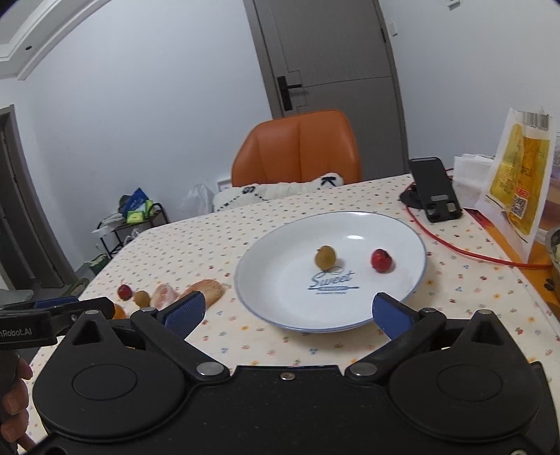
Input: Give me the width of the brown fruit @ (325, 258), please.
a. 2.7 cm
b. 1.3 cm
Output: a
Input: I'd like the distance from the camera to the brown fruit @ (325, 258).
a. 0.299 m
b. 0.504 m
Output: a
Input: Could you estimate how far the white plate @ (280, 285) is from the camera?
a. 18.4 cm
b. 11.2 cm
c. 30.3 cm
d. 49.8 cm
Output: c
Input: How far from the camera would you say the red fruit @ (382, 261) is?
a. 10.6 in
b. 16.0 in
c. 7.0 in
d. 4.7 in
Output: a
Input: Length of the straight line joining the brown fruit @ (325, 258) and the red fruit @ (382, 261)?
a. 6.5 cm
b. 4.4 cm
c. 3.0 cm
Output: a
